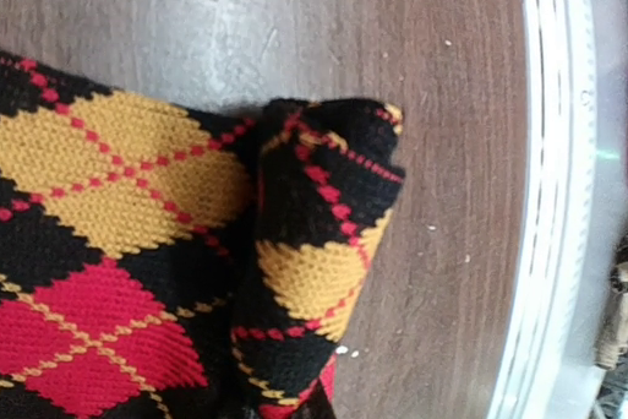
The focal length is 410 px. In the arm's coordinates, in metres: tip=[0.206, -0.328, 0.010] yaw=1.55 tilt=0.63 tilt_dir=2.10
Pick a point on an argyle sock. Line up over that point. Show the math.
Argyle sock: at (96, 254)
Where the gripper would land: (255, 367)
Error right in the image ≈ -0.039 m
Error up in the image ≈ 0.040 m
Image right, in the arm's axes = (cos(yaw), sin(yaw)) = (cos(1.55), sin(1.55)) = (0.021, 1.000)
Image up, in the arm's axes = (-sin(yaw), cos(yaw)) = (-1.000, 0.021)
Move = error right × image right + error up × image up = -0.039 × (0.021, 1.000) + 0.040 × (-1.000, 0.021) = (-0.041, -0.038) m
Goal = tip + move = (0.206, -0.328) + (-0.041, -0.038) = (0.165, -0.366) m
Length of the move = √((-0.041)² + (-0.038)²) = 0.056 m
Lined up already (within 0.02 m)? 0.056 ≥ 0.02, so no
